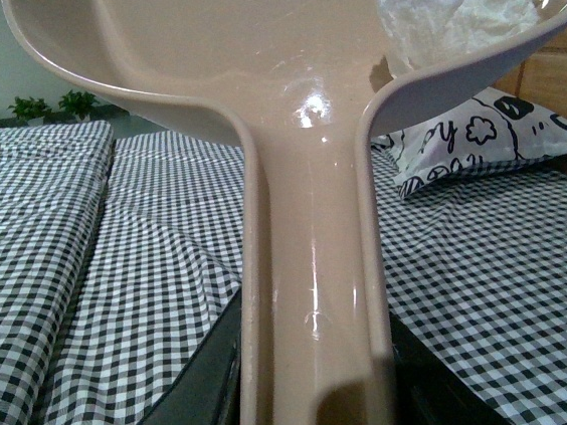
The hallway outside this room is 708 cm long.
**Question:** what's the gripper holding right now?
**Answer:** a beige dustpan by its handle

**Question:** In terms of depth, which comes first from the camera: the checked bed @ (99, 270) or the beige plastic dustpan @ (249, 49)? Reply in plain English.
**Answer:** Of the beige plastic dustpan @ (249, 49) and the checked bed @ (99, 270), the one nearer the lens is the beige plastic dustpan.

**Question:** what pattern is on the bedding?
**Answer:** small black and white checks

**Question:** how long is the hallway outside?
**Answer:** 708 cm

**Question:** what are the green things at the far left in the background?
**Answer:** leafy plants

